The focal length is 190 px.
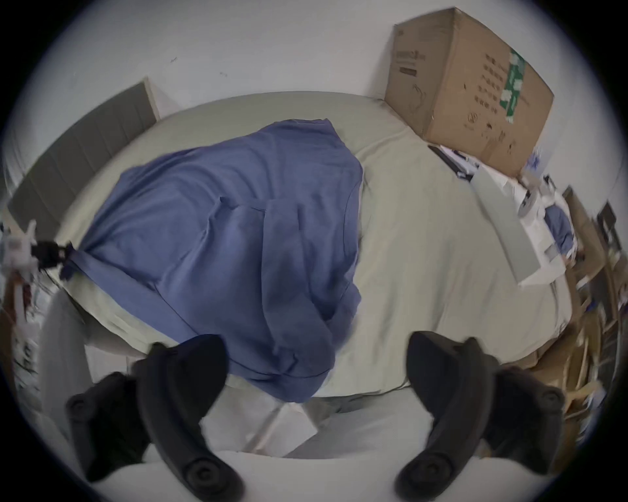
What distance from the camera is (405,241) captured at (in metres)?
0.23

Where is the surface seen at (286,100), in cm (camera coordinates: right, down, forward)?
(-11.5, -62.9, 60.6)

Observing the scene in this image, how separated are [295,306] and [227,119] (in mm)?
661

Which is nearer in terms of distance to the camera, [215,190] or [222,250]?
[222,250]

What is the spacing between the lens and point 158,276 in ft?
0.57

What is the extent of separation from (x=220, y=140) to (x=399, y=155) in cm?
43.8

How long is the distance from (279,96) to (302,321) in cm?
95.9

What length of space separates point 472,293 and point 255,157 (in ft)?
1.34

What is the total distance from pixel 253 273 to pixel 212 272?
1.83 inches

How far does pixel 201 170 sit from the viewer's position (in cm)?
28.3

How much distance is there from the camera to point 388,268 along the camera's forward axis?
0.679 feet

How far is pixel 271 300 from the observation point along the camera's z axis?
0.17 meters

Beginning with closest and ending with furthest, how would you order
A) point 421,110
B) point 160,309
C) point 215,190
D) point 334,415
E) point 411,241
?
point 334,415 < point 160,309 < point 411,241 < point 215,190 < point 421,110

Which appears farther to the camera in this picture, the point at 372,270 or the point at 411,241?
the point at 411,241

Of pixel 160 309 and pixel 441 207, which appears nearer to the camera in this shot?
pixel 160 309

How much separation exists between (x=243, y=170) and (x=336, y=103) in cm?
60.1

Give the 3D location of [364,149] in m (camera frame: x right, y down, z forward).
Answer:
(0.109, -0.221, 0.355)

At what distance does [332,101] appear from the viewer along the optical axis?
2.013 feet

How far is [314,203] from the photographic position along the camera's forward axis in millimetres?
244

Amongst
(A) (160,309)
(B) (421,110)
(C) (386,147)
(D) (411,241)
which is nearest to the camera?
(A) (160,309)

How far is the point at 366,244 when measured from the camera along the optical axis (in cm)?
22.3

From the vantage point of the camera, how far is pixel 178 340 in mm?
146

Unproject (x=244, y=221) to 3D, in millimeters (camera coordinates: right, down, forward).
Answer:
(-82, -35, 207)
